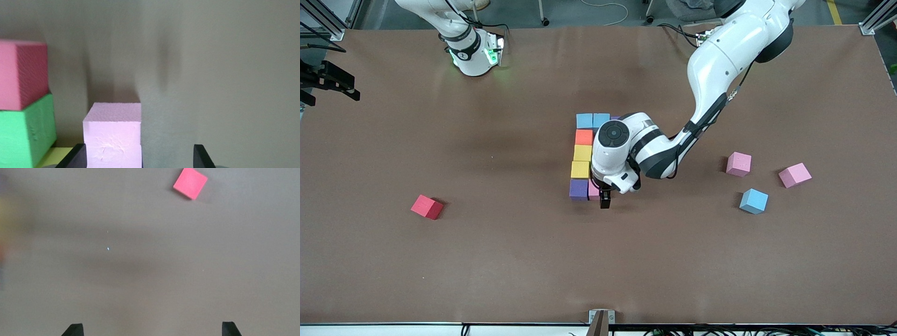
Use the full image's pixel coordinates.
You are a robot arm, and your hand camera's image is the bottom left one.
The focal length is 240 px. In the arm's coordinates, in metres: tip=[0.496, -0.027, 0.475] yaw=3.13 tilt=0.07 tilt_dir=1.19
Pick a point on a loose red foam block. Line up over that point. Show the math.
Loose red foam block: at (189, 182)
Going straight down, the gripper lands at: (166, 232)
Gap right in the image ~ 0.058 m
Gap up in the image ~ 0.127 m
Image right, in the arm's axes = (cos(yaw), sin(yaw)) = (cos(3.13), sin(3.13)) = (-1.000, 0.012)
Image up, in the arm's axes = (-sin(yaw), cos(yaw)) = (-0.012, -1.000)
Move = gap right * image right + gap up * image up = 0.058 * (-1.000, 0.012) + 0.127 * (-0.012, -1.000) = (-0.060, -0.126) m
Target = tip + move = (0.496, -0.027) + (-0.060, -0.126) = (0.436, -0.153) m
Length of the move = sqrt((-0.060)**2 + (-0.126)**2) = 0.140 m
Lined up already (within 0.02 m)? 0.140 >= 0.02, so no
